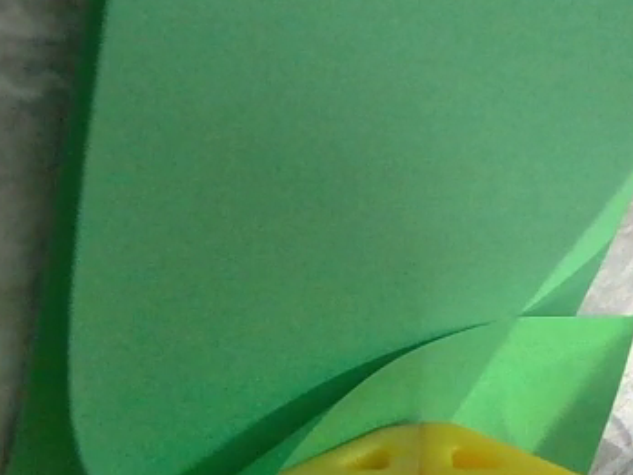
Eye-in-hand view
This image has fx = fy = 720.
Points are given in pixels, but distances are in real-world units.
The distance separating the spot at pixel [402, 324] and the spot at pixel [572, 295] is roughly 0.048 metres.
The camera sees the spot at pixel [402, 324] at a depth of 0.083 metres.
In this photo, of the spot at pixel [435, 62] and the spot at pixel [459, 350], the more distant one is the spot at pixel [459, 350].
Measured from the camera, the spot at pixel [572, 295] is 0.118 metres away.
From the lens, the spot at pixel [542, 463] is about 0.077 metres away.
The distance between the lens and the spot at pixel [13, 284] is 0.047 metres.
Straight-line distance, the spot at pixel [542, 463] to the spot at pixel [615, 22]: 0.056 metres.
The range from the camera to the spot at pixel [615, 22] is 0.088 metres.
